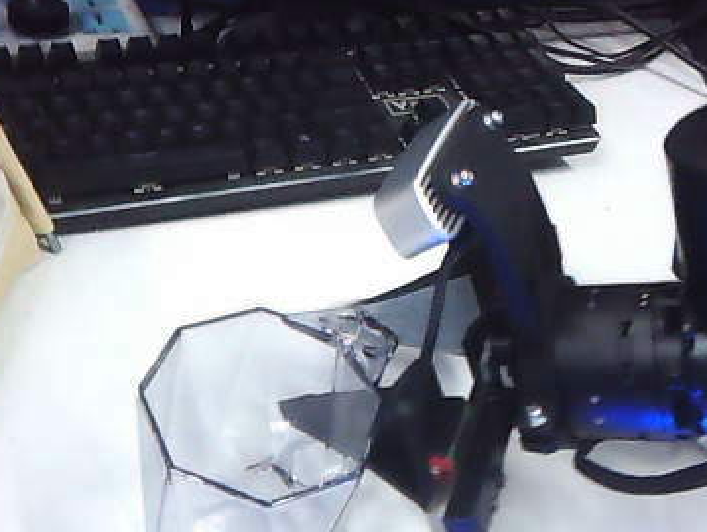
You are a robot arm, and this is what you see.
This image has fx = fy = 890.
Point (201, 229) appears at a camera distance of 50.5 cm.
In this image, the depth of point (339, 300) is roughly 48.1 cm.
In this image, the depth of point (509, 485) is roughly 41.0 cm.
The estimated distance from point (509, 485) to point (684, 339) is 14.2 cm.
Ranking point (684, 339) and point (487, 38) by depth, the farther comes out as point (487, 38).
